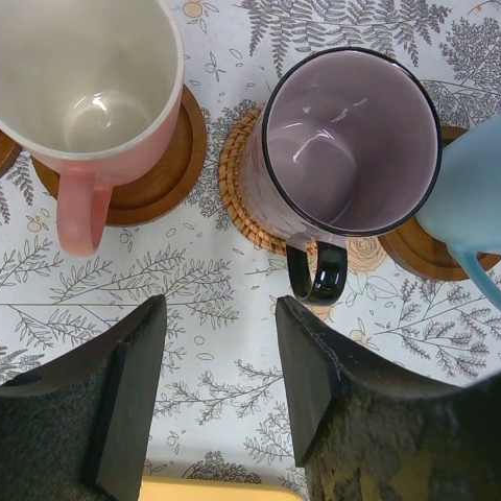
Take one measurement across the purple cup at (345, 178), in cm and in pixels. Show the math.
True span ≈ 8.1 cm
Opposite edges: (266, 106), (398, 225)
Apparent span = √((398 − 266)² + (225 − 106)²) = 178 px
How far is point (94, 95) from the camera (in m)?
0.252
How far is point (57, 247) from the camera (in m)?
0.257
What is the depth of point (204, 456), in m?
0.265
